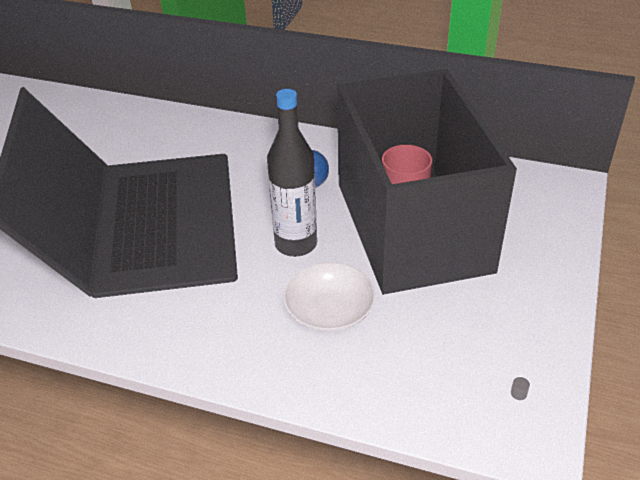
> quick q: the bottle at (292, 182) farther from cam than the laptop at (114, 211)? Yes or no?
No
> Depth to the cap at (520, 388), please. Measure in feet. A rough figure will do.
About 3 ft
> How far does the surface at (4, 154) lie from the point of view of this shot in feet? A rough figure will do.
About 4 ft
> I need to know if the surface at (410, 274) is closer than 6 ft to the camera. Yes or no?
Yes
> Depth estimate for the surface at (309, 314), please. Measure in feet. A rough figure will do.
About 4 ft
> Which object has the greater depth, the surface at (515, 211) or the surface at (454, 223)?
The surface at (515, 211)
> depth from camera for the surface at (174, 211)
Measure in feet. A rough figure will do.
About 5 ft
